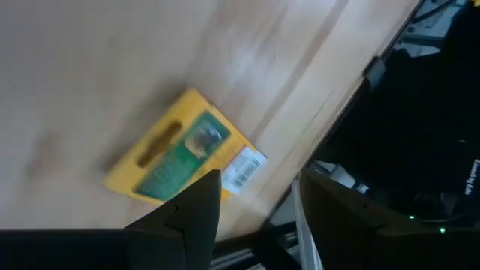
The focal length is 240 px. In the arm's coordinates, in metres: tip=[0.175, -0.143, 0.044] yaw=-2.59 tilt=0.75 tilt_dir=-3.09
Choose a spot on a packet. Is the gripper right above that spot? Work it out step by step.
Packet: pixel (184, 157)
Spot straight below the gripper: (198, 123)
Offset right in the picture ≈ -0.013 m
Offset up in the picture ≈ -0.019 m
Picture right, in the arm's axes = (cos(yaw), sin(yaw)) = (cos(-2.59), sin(-2.59)) = (-0.852, -0.524)
Picture up, in the arm's axes = (-sin(yaw), cos(yaw)) = (0.524, -0.852)
Move = offset right × picture right + offset up × picture up = -0.013 × (-0.852, -0.524) + (-0.019) × (0.524, -0.852) = (0.001, 0.023) m
Goal = tip + move = (0.175, -0.143) + (0.001, 0.023) = (0.176, -0.120) m
Length of the move = √(0.001² + 0.023²) = 0.023 m
Lined up (within 0.02 m)? 0.023 ≥ 0.02, so no
